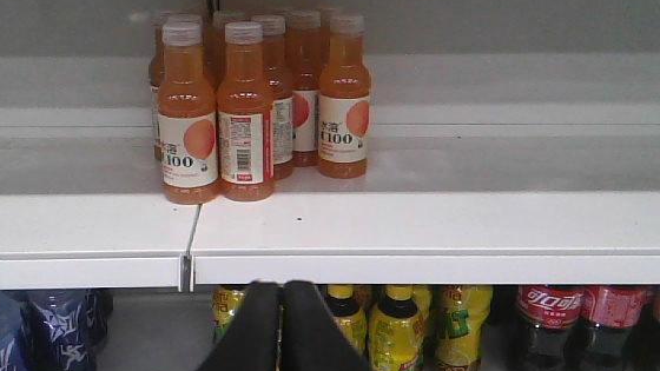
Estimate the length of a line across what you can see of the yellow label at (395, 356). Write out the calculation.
Real span ≈ 5.5 cm
Opposite edges: (370, 354), (417, 359)
Span in the image = √((417 - 370)² + (359 - 354)²) = 47 px
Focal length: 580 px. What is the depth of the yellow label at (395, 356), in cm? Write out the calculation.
Distance = focal length × real span / span in the image = 580 × 5.5 / 47 = 67.9 cm
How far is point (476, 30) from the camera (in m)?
0.829
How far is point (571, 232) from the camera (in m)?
0.607
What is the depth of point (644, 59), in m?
0.848
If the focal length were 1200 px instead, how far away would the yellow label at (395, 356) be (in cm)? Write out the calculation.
Distance = focal length × real span / span in the image = 1200 × 5.5 / 47 = 140.4 cm
